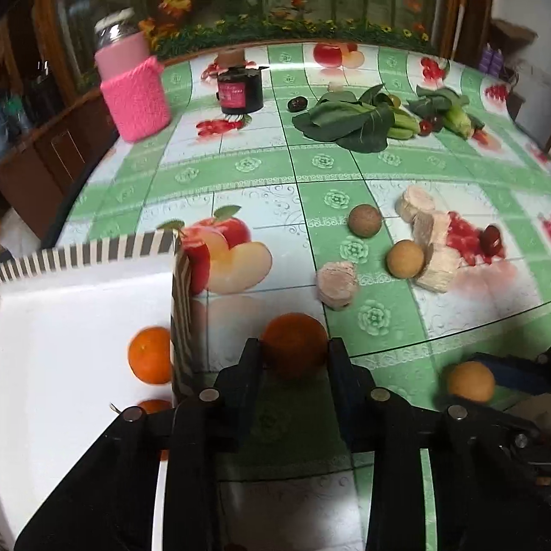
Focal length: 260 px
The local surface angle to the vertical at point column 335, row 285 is 76 deg.
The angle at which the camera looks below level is 59 deg.
